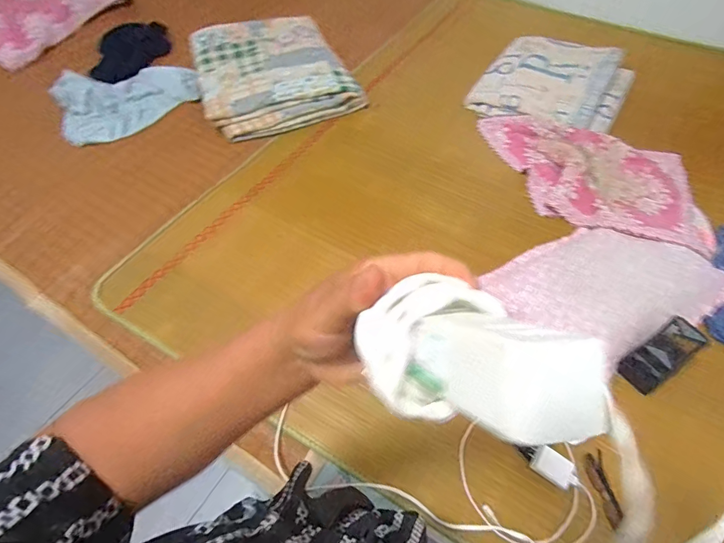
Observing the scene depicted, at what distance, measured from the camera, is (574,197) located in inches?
39.71

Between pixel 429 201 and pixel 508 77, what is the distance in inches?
23.49

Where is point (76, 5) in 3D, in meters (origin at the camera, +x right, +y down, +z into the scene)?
(-1.145, -1.075, 1.632)

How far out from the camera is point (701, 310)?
2.700 ft

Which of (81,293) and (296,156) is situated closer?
(81,293)

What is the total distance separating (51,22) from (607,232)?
2123 mm

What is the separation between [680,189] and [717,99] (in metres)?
0.56

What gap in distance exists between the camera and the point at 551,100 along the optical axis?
116.0cm

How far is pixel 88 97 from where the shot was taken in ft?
4.14

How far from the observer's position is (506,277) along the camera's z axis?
2.797 feet

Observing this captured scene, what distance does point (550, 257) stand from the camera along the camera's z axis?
2.859 ft

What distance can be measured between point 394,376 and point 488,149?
1.14 metres

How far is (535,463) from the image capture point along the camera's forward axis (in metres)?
0.69

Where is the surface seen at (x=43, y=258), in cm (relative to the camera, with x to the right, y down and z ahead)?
(-76.4, -3.3, 100.2)

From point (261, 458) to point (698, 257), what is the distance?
1.03m

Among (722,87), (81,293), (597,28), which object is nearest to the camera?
(81,293)

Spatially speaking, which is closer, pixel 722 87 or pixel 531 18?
pixel 722 87

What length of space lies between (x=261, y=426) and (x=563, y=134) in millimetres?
1079

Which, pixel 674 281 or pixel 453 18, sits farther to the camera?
pixel 453 18

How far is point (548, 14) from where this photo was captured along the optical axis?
1.61 meters

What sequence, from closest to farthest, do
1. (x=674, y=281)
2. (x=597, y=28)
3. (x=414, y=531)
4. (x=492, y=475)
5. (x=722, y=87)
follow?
(x=414, y=531)
(x=492, y=475)
(x=674, y=281)
(x=722, y=87)
(x=597, y=28)

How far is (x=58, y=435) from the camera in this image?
285 mm

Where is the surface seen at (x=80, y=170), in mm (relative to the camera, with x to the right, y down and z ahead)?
(-789, -286, 1154)
